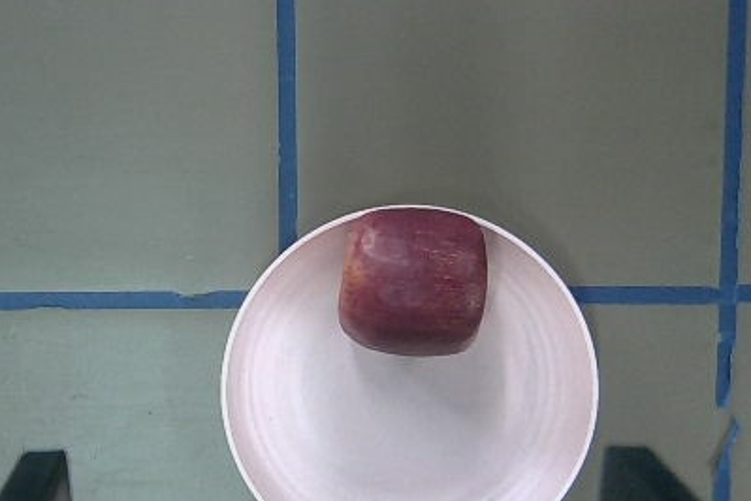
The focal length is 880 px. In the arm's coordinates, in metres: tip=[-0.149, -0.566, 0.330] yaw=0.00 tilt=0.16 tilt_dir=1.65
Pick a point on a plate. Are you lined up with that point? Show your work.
Plate: pixel (401, 466)
Going straight down, the gripper lands at: (313, 305)
Offset right in the image ≈ 0.047 m
Offset up in the image ≈ -0.089 m
Image right, in the arm's axes = (cos(yaw), sin(yaw)) = (cos(0.00), sin(0.00)) = (1.000, 0.000)
Image up, in the arm's axes = (-sin(yaw), cos(yaw)) = (0.000, 1.000)
Move = offset right × image right + offset up × image up = 0.047 × (1.000, 0.000) + (-0.089) × (0.000, 1.000) = (0.047, -0.089) m
Goal = tip + move = (-0.149, -0.566) + (0.047, -0.089) = (-0.102, -0.655) m
Length of the move = √(0.047² + (-0.089)²) = 0.101 m
Lined up (within 0.02 m)? 0.101 ≥ 0.02, so no
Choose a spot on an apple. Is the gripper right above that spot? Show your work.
Apple: pixel (415, 272)
Going straight down, the gripper lands at: (313, 305)
Offset right in the image ≈ 0.046 m
Offset up in the image ≈ 0.022 m
Image right, in the arm's axes = (cos(yaw), sin(yaw)) = (cos(0.00), sin(0.00)) = (1.000, 0.000)
Image up, in the arm's axes = (-sin(yaw), cos(yaw)) = (0.000, 1.000)
Move = offset right × image right + offset up × image up = 0.046 × (1.000, 0.000) + 0.022 × (0.000, 1.000) = (0.046, 0.022) m
Goal = tip + move = (-0.149, -0.566) + (0.046, 0.022) = (-0.103, -0.544) m
Length of the move = √(0.046² + 0.022²) = 0.051 m
Lined up (within 0.02 m)? 0.051 ≥ 0.02, so no
